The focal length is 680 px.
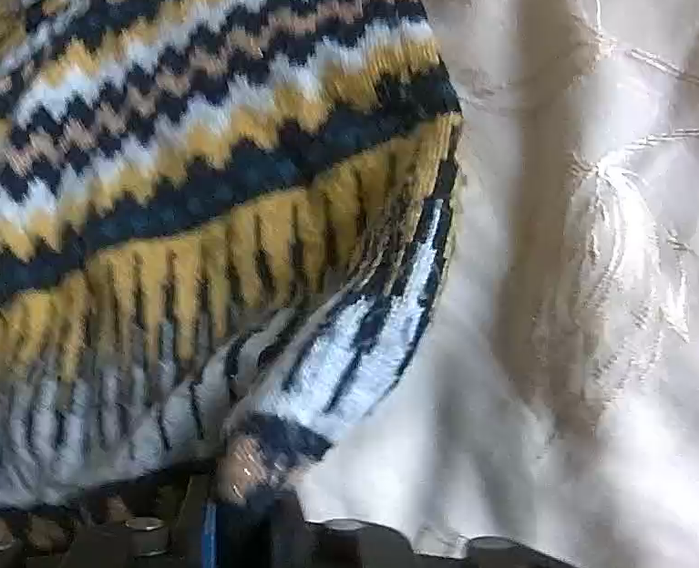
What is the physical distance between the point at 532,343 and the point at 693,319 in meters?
0.040

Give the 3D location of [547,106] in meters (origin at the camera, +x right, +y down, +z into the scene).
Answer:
(0.053, -0.047, 0.170)

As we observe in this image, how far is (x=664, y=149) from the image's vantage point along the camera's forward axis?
0.152m

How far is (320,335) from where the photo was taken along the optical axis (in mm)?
135

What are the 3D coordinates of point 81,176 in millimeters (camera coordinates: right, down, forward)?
(-103, -44, 249)

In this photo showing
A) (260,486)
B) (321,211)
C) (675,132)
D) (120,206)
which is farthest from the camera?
(120,206)

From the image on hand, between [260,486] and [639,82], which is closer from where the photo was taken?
[260,486]

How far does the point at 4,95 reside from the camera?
0.986 feet

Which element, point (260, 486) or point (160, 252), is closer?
point (260, 486)

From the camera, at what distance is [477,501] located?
15.9 cm

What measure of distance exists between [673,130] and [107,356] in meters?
0.181

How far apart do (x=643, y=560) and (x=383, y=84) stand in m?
0.145

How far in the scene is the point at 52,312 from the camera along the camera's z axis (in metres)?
0.231

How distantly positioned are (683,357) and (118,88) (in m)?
0.226

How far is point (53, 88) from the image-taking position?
10.48 inches

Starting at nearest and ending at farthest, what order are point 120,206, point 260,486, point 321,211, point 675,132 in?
point 260,486 → point 675,132 → point 321,211 → point 120,206

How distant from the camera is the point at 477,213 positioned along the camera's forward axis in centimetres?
17.3

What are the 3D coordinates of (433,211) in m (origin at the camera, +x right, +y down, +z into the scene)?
(0.020, -0.017, 0.157)

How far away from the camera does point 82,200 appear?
243 millimetres

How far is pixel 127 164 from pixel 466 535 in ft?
0.569

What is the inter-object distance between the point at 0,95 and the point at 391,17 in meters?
0.215

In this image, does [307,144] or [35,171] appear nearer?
[307,144]

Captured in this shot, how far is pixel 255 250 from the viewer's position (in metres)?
0.197
